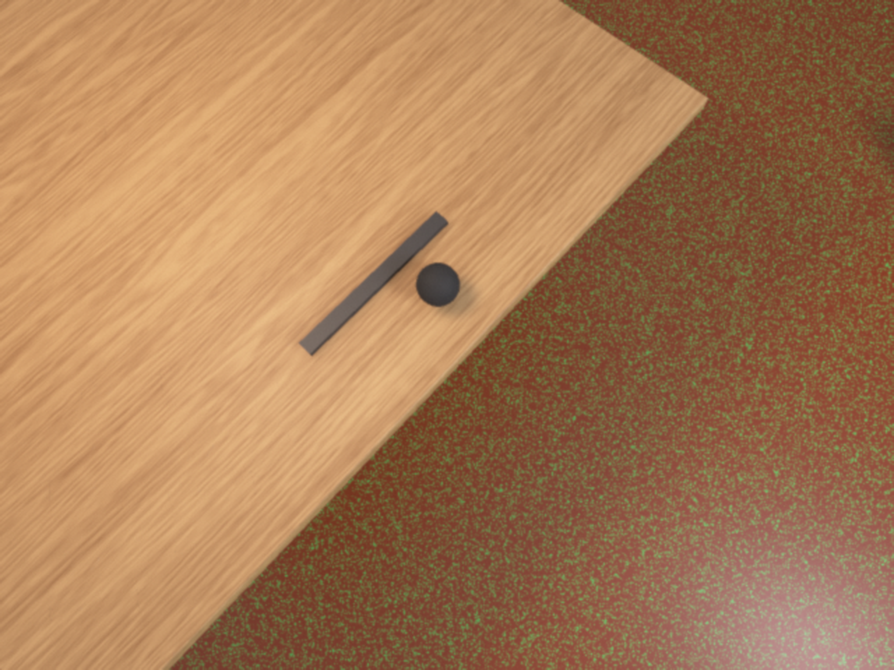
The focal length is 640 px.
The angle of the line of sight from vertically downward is 18 deg.
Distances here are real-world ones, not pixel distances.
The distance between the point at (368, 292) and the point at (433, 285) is 12cm.
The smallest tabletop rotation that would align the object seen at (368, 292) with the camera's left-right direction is 46 deg.
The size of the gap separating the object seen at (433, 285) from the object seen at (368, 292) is 4cm.
